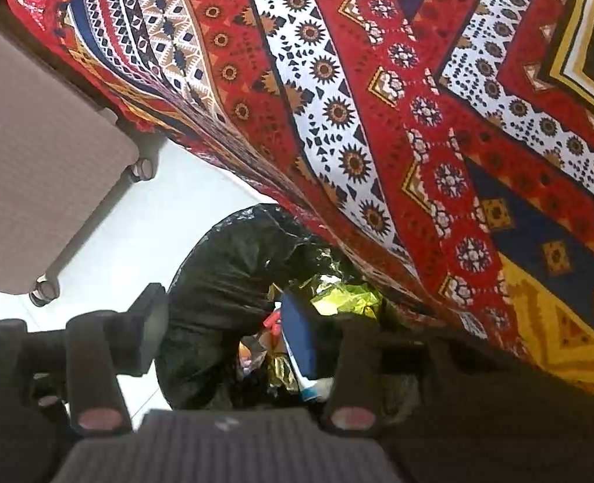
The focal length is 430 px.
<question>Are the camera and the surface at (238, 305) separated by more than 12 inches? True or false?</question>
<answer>true</answer>
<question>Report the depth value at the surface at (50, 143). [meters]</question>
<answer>0.714</answer>
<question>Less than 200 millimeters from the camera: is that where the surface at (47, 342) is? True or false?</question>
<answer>true</answer>
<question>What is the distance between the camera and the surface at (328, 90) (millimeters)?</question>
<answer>198</answer>
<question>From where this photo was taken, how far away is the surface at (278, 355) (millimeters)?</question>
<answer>584</answer>
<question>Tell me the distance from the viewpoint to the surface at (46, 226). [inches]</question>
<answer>33.0</answer>
